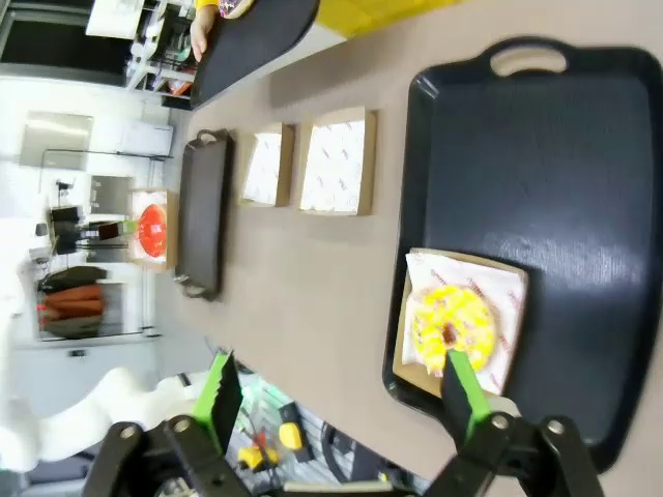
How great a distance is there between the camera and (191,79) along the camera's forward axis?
2714mm

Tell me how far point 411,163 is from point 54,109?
4188 mm

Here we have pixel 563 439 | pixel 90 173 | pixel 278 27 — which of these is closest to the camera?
pixel 563 439

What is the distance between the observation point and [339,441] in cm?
73.3

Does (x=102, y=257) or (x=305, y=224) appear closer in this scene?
(x=305, y=224)

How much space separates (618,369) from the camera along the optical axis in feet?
0.847

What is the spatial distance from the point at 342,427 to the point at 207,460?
0.497 metres

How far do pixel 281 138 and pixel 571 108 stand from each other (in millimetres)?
447

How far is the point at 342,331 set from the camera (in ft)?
1.736

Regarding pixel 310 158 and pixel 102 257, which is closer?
pixel 310 158

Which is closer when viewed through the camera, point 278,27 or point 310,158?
point 278,27

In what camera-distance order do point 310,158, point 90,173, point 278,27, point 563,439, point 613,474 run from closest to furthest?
point 563,439 → point 613,474 → point 278,27 → point 310,158 → point 90,173

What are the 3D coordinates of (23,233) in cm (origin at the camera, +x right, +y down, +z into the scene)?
(-55.6, -4.2, 51.3)

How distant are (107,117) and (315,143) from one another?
392.7cm

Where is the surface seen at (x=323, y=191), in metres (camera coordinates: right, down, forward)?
(-0.013, -0.099, 0.558)

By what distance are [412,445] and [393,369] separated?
12.1 cm

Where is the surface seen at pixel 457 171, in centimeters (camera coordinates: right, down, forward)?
(13.6, -9.4, 38.9)

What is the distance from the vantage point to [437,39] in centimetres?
40.5

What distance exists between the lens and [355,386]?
1.668ft

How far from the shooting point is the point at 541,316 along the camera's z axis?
0.320m

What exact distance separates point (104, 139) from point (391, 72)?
3.995 metres

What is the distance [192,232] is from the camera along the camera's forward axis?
94.3cm

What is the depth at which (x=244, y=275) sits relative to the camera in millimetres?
736
